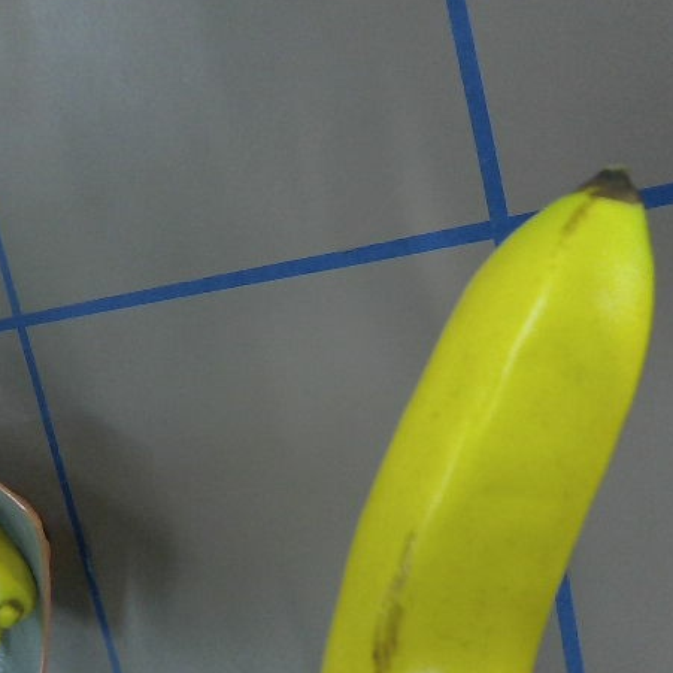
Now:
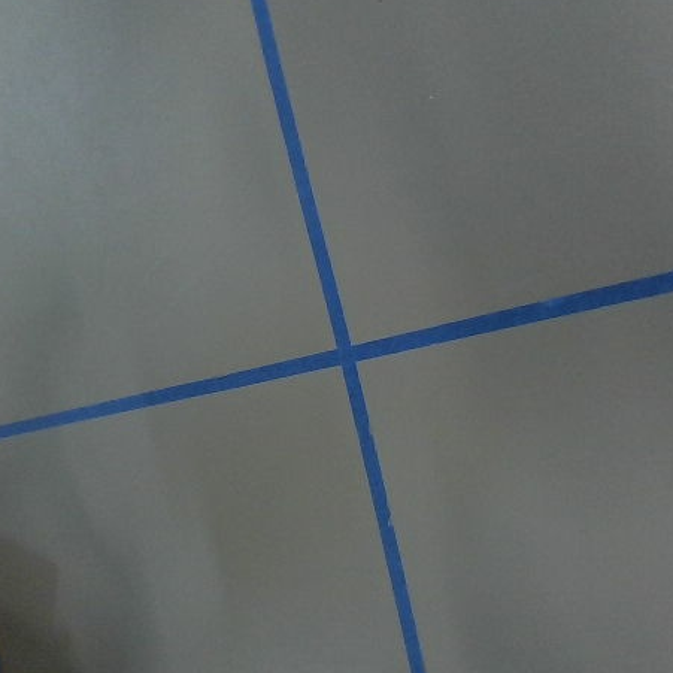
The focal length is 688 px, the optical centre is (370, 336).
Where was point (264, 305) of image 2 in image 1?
[403, 168]
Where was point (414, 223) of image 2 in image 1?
[600, 69]
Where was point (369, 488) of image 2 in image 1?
hidden
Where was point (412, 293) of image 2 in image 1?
[589, 155]
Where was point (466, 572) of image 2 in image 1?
[623, 469]
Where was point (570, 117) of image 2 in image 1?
out of view
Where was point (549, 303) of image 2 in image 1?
out of view
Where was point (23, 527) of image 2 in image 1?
[113, 408]
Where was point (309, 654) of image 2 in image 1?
hidden
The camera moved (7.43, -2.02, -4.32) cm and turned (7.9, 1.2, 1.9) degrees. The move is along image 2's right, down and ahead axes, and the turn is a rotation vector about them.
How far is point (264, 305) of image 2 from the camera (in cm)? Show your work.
In image 1: (403, 168)
Lens distortion: small
With the camera's turn undone = (403, 168) rotated by (-7.9, -1.2, -1.9) degrees = (384, 265)
Parallax in x = 384 - 264 = 120 px
Pixels from centre = 384 - 370 = 14 px
Depth = (focal length × move right - pixels from centre × move ahead) / parallax = (688 × 7.43 - 14 × (-4.32)) / 120 = (5111.84 - (-60.48)) / 120 = 5172.32 / 120 = 43.1 cm
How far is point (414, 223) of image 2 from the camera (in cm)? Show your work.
In image 1: (600, 69)
Lens distortion: small
With the camera's turn undone = (600, 69) rotated by (-7.9, -1.2, -1.9) degrees = (568, 168)
Parallax in x = 568 - 414 = 154 px
Pixels from centre = 568 - 370 = 198 px
Depth = (focal length × move right - pixels from centre × move ahead) / parallax = (688 × 7.43 - 198 × (-4.32)) / 154 = (5111.84 - (-855.36)) / 154 = 5967.2 / 154 = 38.7 cm
